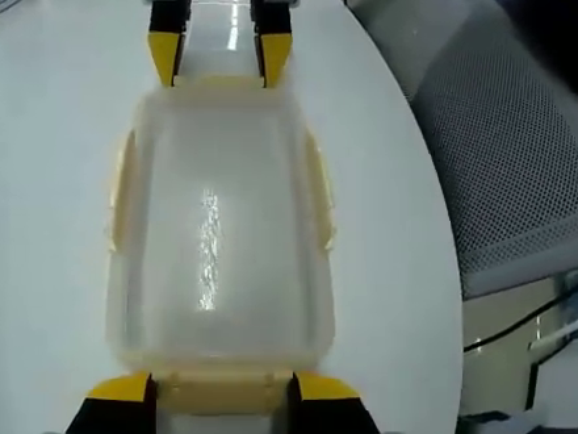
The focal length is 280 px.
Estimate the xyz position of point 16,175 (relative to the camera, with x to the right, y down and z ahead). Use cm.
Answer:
(-20.4, -4.0, 13.5)

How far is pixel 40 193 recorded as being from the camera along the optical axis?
0.443 ft

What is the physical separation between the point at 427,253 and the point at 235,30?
0.902 feet

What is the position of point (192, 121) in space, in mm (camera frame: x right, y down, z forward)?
(-63, -67, 175)

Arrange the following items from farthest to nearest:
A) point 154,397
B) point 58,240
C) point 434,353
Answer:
point 434,353
point 58,240
point 154,397

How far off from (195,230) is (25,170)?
153mm

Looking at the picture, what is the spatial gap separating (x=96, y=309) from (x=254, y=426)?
0.108 m

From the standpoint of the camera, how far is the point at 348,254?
166 mm

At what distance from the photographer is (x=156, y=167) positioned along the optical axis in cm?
15.4

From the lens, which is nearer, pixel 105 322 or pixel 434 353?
pixel 105 322

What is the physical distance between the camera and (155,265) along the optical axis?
0.132m

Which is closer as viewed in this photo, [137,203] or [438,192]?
[137,203]

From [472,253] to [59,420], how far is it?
1.027ft

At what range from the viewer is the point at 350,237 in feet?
0.560

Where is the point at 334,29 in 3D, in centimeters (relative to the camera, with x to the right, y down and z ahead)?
(6.9, -23.5, 29.2)

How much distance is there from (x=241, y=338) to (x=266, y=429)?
0.055 metres

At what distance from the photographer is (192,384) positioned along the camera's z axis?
0.094 metres

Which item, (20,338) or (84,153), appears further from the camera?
(84,153)

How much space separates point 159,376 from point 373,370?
0.118 m

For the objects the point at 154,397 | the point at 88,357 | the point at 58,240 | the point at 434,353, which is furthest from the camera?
the point at 434,353

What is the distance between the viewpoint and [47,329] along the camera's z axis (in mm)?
105

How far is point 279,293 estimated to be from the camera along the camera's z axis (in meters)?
0.145

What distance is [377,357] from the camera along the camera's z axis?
0.474 feet
